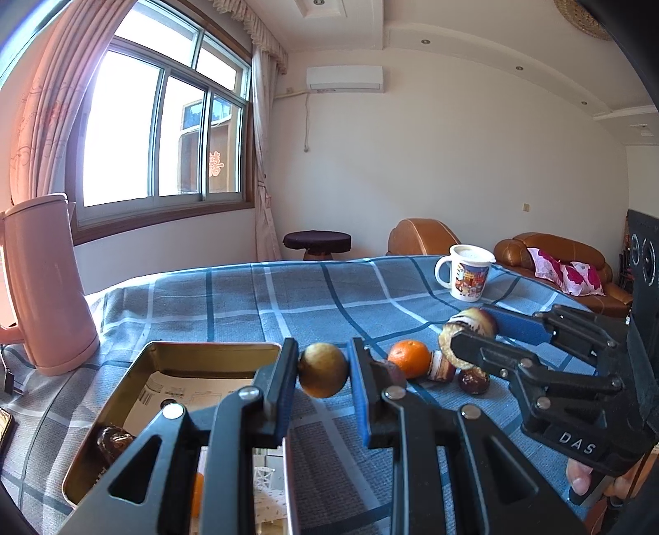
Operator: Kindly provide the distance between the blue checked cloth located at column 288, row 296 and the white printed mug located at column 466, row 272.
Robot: That's roughly 0.335 m.
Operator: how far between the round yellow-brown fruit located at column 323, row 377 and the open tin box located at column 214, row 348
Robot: Looks like 0.164 m.
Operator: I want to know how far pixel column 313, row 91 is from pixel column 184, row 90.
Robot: Around 1.450 m.
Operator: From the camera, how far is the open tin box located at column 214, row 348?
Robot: 0.227 m from the camera.
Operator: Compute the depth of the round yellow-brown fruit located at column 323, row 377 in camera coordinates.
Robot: I'd estimate 0.105 m.
